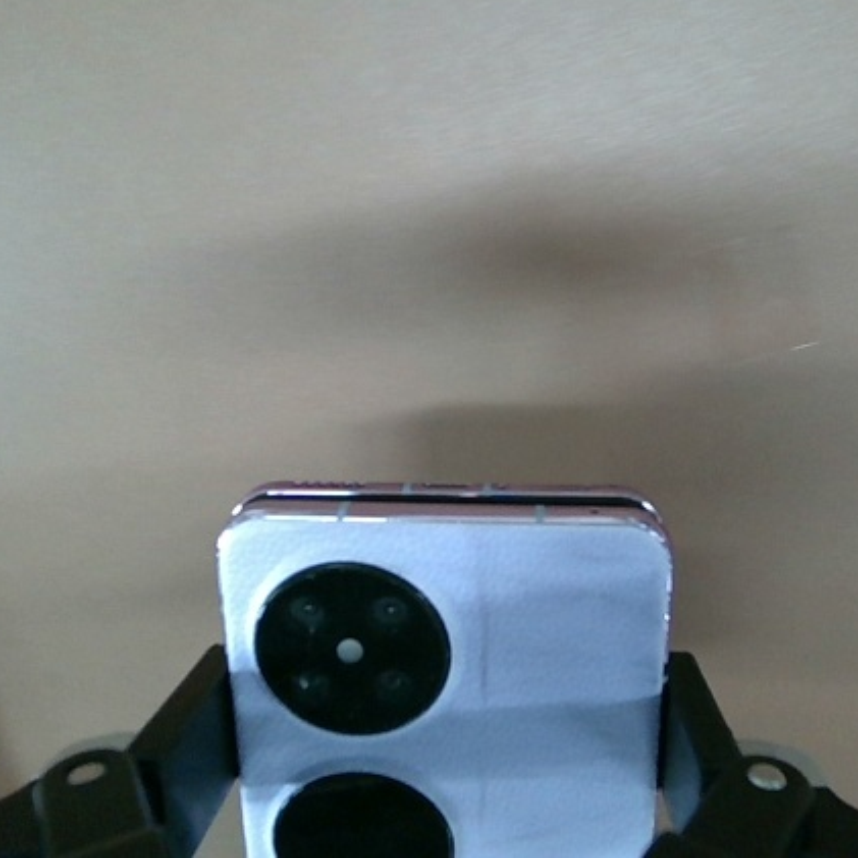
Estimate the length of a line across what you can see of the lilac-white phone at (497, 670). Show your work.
Real size: about 7.2 cm
Edge pixels: (231, 670), (663, 670)
Size in pixels = 663 - 231 = 432 px
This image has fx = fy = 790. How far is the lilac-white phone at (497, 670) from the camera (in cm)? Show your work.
Distance from the camera = focal length * real size / size in pixels = 790 * 7.2 / 432 = 13.2 cm
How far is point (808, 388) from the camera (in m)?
0.20
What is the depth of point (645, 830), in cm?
13.8
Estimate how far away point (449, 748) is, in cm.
13.3
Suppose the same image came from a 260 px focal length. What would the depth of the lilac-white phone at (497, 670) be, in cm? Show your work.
Distance from the camera = focal length * real size / size in pixels = 260 * 7.2 / 432 = 4.3 cm
